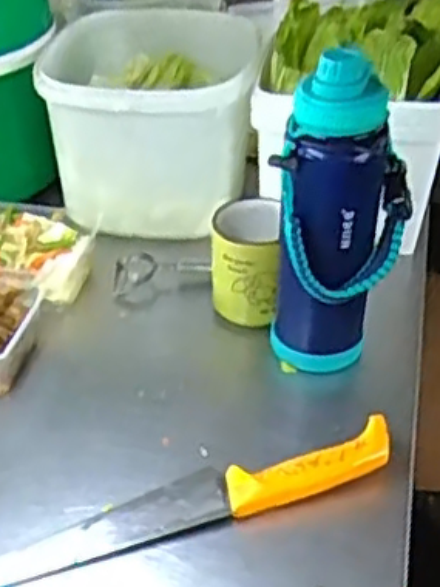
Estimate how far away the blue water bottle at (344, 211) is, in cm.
72.6
